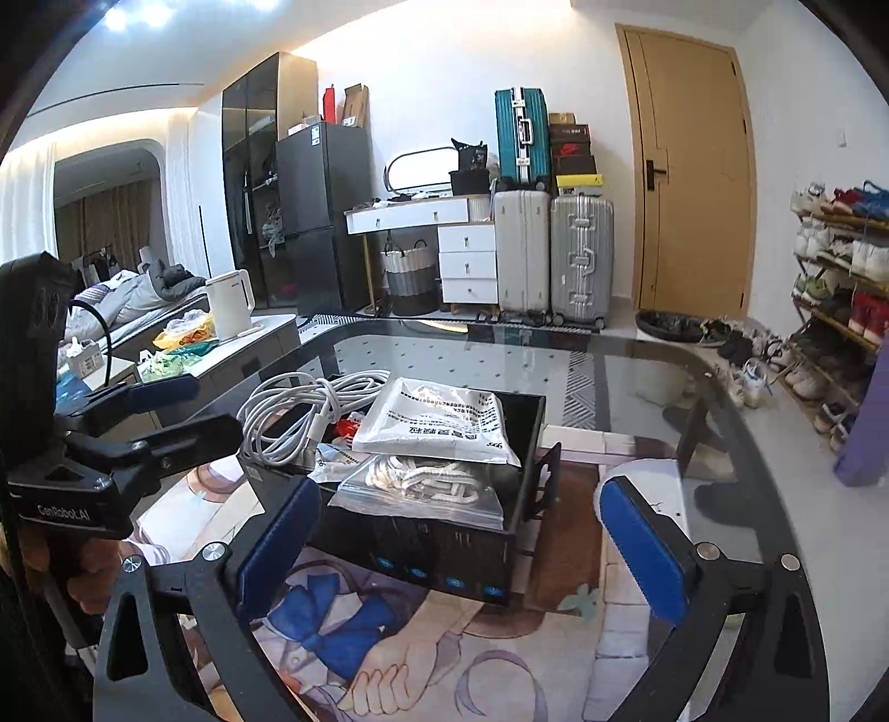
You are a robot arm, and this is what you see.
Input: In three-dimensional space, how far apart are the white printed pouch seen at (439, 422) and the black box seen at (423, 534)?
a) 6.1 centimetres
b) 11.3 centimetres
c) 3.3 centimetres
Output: a
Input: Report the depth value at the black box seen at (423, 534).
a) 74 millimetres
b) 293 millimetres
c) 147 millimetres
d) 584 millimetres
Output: c
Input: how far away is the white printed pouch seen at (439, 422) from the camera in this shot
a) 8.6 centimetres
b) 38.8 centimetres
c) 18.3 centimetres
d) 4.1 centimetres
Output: c
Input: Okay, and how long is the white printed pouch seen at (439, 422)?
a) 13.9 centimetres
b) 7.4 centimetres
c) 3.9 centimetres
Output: b
